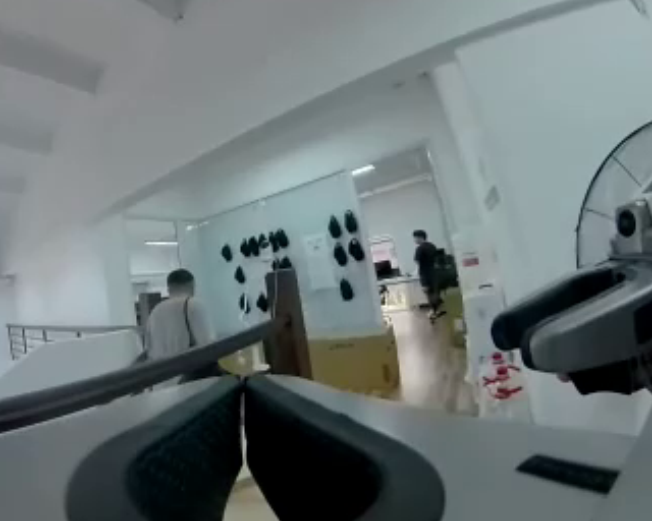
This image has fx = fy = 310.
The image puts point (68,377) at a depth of 1.65 meters.
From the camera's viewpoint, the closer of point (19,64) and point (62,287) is point (19,64).
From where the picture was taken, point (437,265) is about 5.54 meters away.
